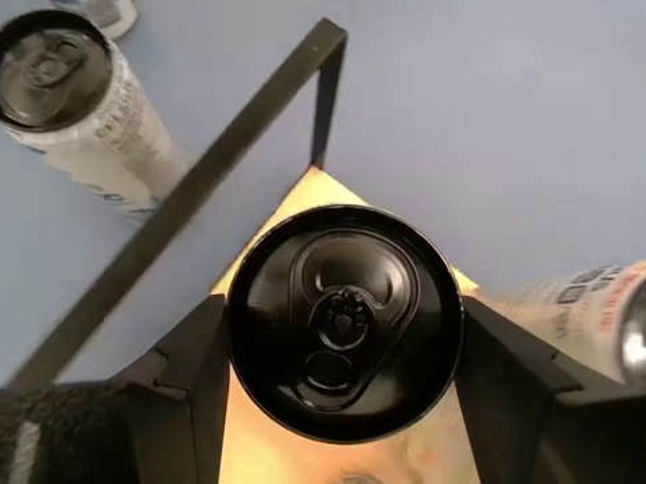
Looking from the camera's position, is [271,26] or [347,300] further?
[271,26]

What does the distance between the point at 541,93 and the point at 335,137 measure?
6.74 inches

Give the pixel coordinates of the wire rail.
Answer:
[190,175]

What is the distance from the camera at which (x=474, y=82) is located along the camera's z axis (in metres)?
0.35

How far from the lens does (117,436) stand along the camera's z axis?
0.04m

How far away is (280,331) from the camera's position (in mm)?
97

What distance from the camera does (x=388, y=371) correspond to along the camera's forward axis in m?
0.10

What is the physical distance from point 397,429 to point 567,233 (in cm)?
29.5

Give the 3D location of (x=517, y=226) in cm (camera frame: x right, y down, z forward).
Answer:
(14.4, -1.1, 33.0)

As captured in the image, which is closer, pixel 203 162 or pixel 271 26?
pixel 203 162

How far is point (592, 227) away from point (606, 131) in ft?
0.27

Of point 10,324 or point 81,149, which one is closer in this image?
point 81,149

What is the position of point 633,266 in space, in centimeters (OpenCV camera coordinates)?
(9.3, 0.8, 13.4)

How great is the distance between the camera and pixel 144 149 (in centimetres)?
21.3

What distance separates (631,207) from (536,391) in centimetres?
34.2

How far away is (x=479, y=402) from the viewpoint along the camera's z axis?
0.283 feet

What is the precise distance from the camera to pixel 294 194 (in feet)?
0.91

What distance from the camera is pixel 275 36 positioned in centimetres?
34.8
